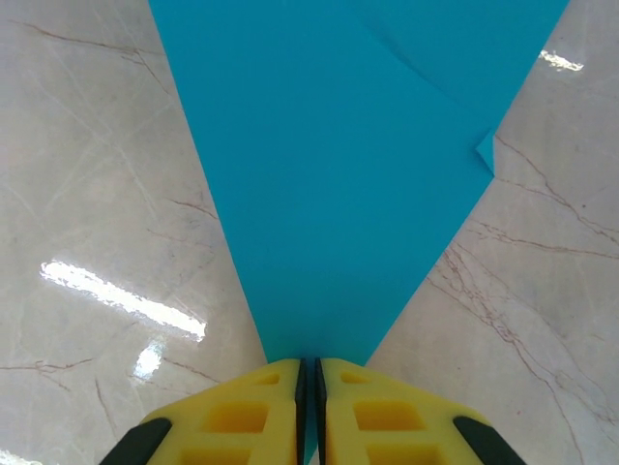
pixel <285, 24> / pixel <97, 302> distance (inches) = 3.1
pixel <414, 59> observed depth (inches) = 3.4
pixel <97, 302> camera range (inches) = 3.7
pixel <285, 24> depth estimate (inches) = 3.3
